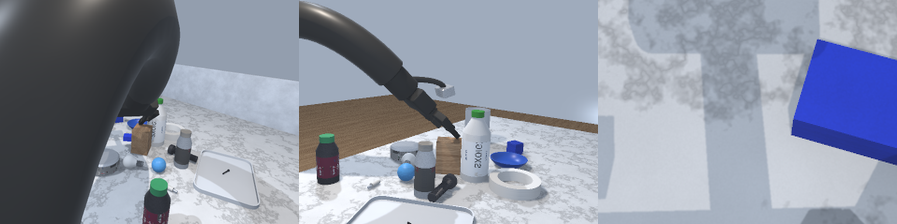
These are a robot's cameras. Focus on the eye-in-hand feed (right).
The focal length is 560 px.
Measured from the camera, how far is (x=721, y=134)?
0.184 m

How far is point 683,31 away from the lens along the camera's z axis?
0.644ft

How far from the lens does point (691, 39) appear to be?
0.195 metres

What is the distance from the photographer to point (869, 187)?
0.580 feet

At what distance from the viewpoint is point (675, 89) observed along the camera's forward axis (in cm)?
19.0

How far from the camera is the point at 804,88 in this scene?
16.9 cm

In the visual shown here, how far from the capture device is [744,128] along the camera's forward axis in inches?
7.26
